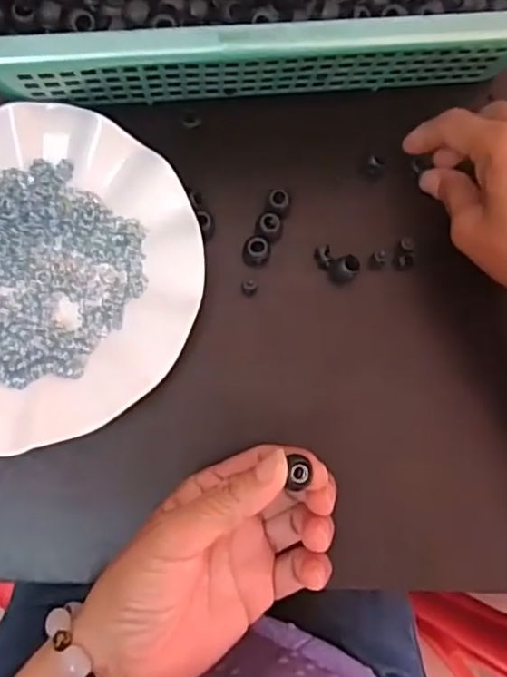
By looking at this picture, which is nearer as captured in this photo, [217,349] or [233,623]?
[233,623]

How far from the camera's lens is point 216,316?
372 mm

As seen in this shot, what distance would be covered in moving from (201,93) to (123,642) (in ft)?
0.950

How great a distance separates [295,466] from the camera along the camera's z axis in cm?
28.5

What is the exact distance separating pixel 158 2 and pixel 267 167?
11.3 centimetres

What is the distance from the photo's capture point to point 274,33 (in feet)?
0.946

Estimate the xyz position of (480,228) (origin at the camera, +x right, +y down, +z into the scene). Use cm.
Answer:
(11.5, -5.7, 31.5)

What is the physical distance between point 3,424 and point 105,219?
12.4 cm

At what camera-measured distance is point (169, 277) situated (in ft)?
1.156

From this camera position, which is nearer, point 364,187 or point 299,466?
point 299,466

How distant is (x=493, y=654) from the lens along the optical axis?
2.481 feet

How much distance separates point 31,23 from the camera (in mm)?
307

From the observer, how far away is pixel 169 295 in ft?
1.149

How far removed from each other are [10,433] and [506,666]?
2.159 ft

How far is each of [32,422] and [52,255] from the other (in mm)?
93

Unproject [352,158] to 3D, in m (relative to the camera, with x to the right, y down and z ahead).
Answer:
(0.061, -0.114, 0.385)

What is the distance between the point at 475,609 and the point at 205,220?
25.51 inches

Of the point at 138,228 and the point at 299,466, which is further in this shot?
the point at 138,228

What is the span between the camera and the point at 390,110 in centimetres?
38.9

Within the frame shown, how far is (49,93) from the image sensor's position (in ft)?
1.142

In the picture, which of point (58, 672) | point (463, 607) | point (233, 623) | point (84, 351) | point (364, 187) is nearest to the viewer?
point (58, 672)

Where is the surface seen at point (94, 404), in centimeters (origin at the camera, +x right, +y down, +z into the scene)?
(-8.2, 3.2, 33.4)

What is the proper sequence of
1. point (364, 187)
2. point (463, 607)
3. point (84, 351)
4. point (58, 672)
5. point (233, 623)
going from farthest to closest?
point (463, 607), point (364, 187), point (84, 351), point (233, 623), point (58, 672)
